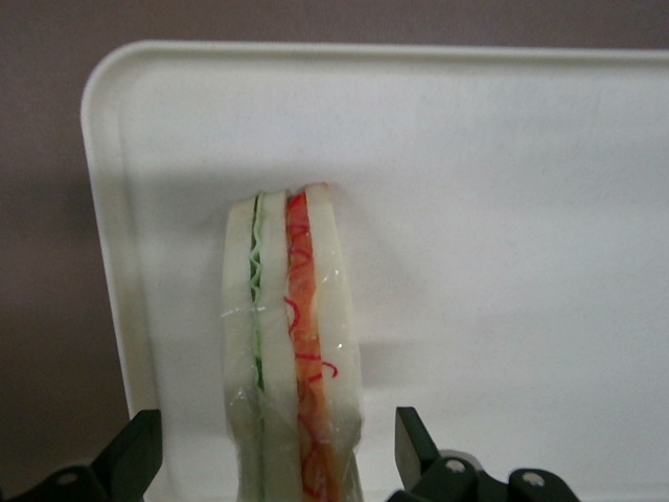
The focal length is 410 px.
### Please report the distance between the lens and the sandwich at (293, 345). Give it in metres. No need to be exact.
0.14 metres

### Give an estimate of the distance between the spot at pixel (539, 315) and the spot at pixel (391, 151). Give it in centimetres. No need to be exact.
12 centimetres

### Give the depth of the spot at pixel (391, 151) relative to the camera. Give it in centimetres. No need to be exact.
19 centimetres

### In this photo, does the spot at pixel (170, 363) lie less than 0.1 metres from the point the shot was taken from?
No

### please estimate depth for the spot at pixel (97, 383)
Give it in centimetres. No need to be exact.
22 centimetres

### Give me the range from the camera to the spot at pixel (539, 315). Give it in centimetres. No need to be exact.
22 centimetres

